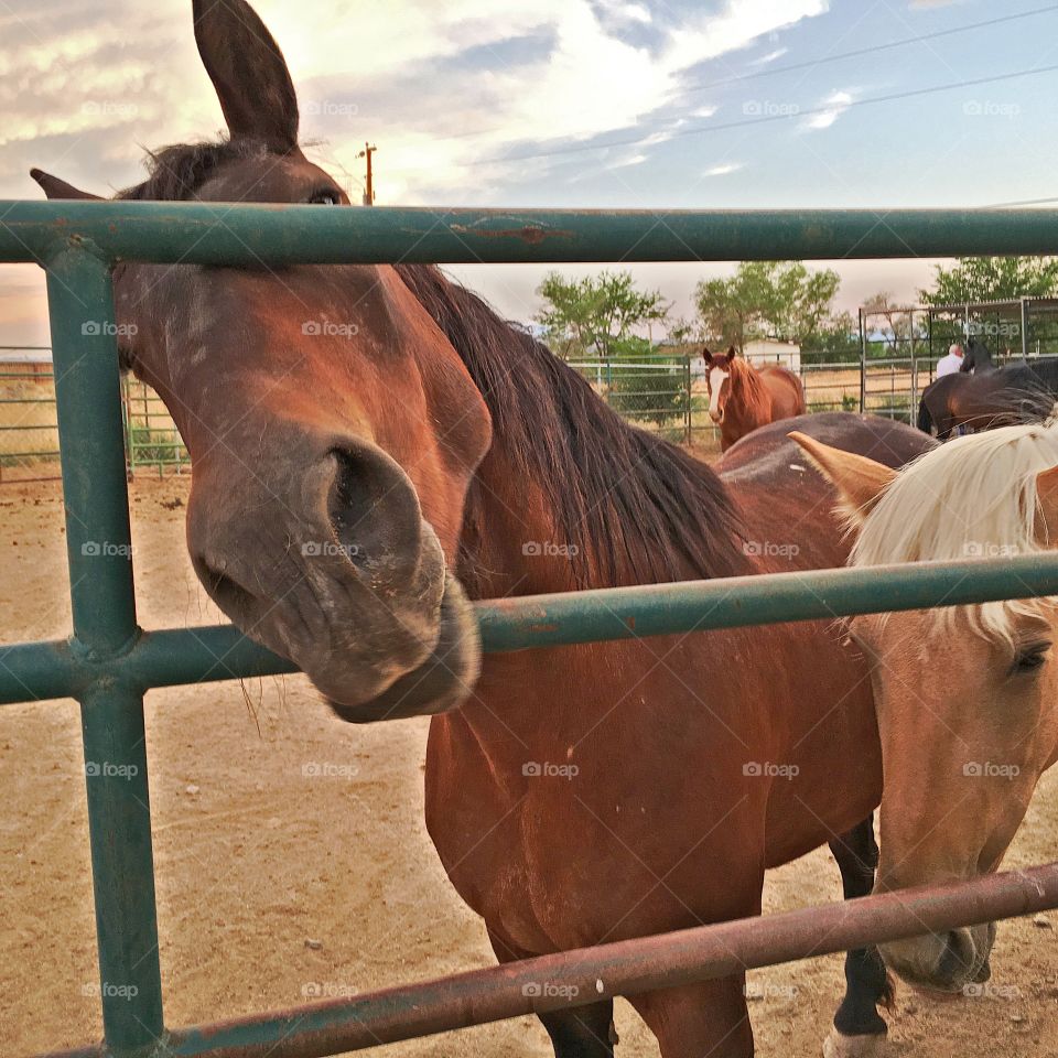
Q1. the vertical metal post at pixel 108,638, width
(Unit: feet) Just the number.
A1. 0.2

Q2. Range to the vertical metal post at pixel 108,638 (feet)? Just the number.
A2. 5.3

